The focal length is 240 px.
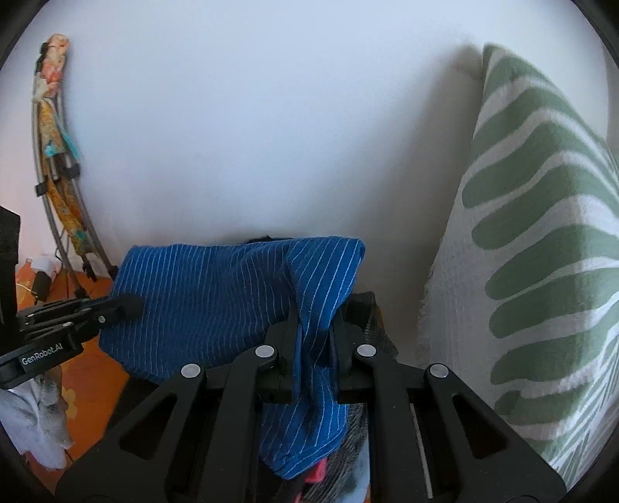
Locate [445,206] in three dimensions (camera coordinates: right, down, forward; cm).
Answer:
(17.5, -5.0, 27.3)

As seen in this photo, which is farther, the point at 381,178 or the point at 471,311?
the point at 381,178

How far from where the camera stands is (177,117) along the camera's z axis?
8.67 inches

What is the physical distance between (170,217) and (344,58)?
0.298m

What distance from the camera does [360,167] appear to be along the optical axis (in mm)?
255

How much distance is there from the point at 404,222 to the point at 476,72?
0.224m

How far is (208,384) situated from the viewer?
0.064 metres

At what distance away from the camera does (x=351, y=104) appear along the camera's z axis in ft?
0.715

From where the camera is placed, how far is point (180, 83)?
0.649ft

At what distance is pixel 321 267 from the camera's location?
11.1 centimetres

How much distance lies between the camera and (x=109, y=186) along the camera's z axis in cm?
26.3

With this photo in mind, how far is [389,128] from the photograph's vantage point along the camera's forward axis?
0.753 ft

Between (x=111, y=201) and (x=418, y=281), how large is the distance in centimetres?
50.3

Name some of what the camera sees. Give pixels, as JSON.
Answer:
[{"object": "large cushion", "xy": [542, 271]}]

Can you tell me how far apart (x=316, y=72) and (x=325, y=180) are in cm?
12.4

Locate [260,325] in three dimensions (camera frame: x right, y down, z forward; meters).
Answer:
(-0.028, 0.046, 0.126)

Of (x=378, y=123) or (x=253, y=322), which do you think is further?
(x=378, y=123)

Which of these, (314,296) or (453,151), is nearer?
(314,296)
